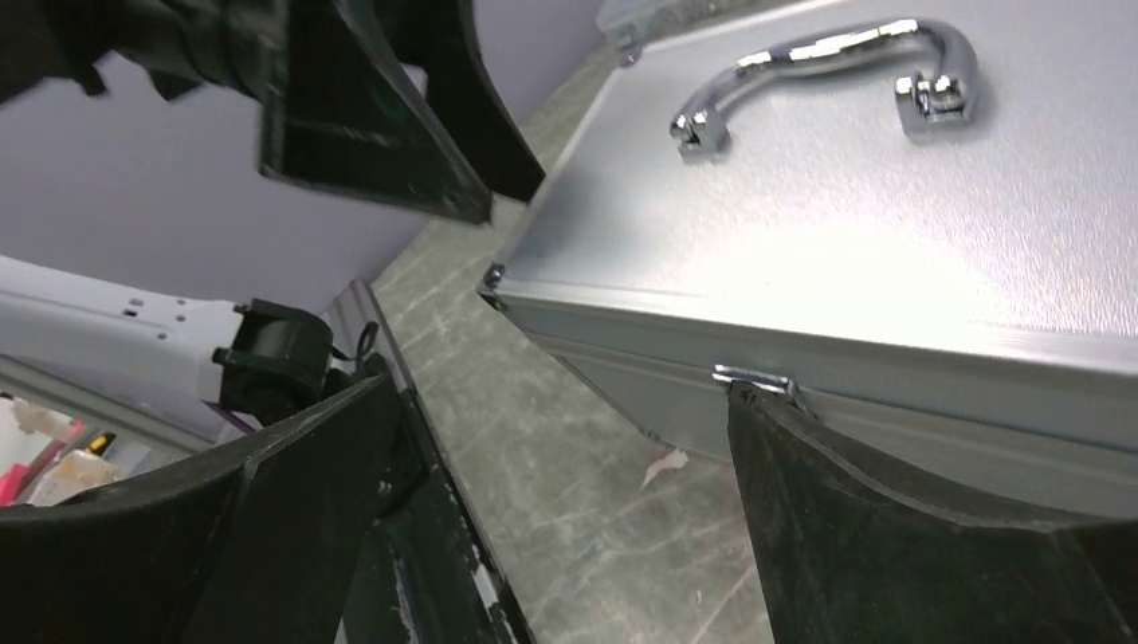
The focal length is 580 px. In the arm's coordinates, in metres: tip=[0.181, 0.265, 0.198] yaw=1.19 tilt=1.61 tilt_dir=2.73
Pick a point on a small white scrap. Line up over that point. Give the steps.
Small white scrap: pixel (674, 462)
Going straight down, the gripper lands at: (617, 442)
Error right in the image ≈ -0.053 m, ignoring height (the point only appears right of the landing spot because of the viewpoint)
Error up in the image ≈ 0.083 m, ignoring height (the point only appears below the landing spot because of the viewpoint)
Image right, in the arm's axes = (cos(yaw), sin(yaw)) = (cos(1.19), sin(1.19)) = (0.372, 0.928)
Image up, in the arm's axes = (-sin(yaw), cos(yaw)) = (-0.928, 0.372)
Move = error right · image right + error up · image up = -0.053 · (0.372, 0.928) + 0.083 · (-0.928, 0.372) = (-0.097, -0.018) m
Target = tip + move = (0.181, 0.265) + (-0.097, -0.018) = (0.084, 0.247) m
Length of the move = √((-0.097)² + (-0.018)²) = 0.099 m
Lined up to begin with (within 0.02 m)? 0.099 ≥ 0.02, so no
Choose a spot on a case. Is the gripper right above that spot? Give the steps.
Case: pixel (827, 220)
Going straight down, the gripper lands at: (617, 442)
Error right in the image ≈ 0.075 m
Error up in the image ≈ 0.047 m
Image right, in the arm's axes = (cos(yaw), sin(yaw)) = (cos(1.19), sin(1.19)) = (0.372, 0.928)
Image up, in the arm's axes = (-sin(yaw), cos(yaw)) = (-0.928, 0.372)
Move = error right · image right + error up · image up = 0.075 · (0.372, 0.928) + 0.047 · (-0.928, 0.372) = (-0.016, 0.087) m
Target = tip + move = (0.181, 0.265) + (-0.016, 0.087) = (0.165, 0.352) m
Length of the move = √((-0.016)² + 0.087²) = 0.088 m
Lined up (within 0.02 m)? 0.088 ≥ 0.02, so no
